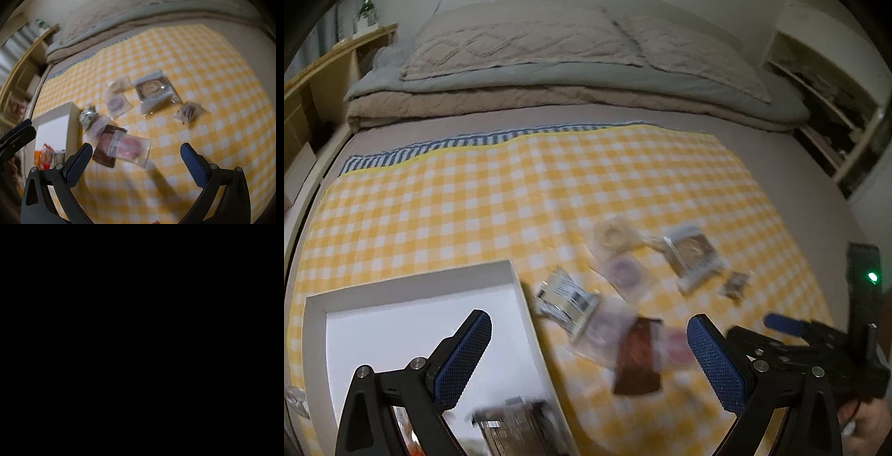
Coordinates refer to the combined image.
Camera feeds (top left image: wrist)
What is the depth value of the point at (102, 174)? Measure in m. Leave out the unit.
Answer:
0.196
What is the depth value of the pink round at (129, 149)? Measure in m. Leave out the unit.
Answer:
0.194
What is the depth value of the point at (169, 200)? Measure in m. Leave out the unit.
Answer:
0.137
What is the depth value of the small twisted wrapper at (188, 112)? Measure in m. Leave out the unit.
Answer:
0.169
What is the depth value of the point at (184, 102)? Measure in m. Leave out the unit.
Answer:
0.204
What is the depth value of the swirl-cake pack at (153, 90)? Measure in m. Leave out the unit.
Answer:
0.206
